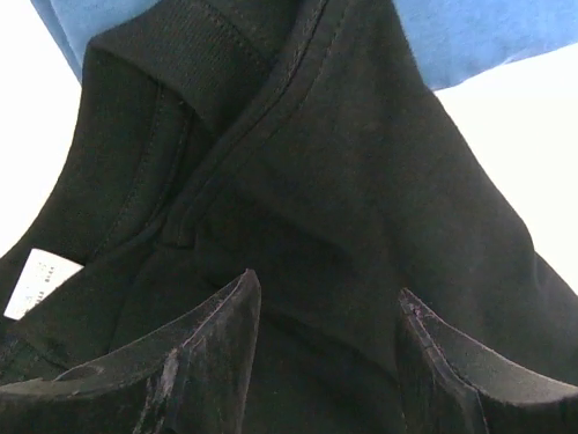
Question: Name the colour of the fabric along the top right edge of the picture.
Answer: The fabric along the top right edge is blue.

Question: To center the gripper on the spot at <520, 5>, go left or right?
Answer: Right.

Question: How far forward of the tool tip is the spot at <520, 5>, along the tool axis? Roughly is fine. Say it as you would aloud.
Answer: Three inches.

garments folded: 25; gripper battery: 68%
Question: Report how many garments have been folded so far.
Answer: 25 garments have been folded so far.

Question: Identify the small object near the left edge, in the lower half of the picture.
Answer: It is a small white tag or label with faint print, next to the dark fabric.

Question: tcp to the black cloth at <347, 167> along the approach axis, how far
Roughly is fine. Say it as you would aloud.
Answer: One inch.

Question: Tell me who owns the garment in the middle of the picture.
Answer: I can't tell who owns the garment from this photo.

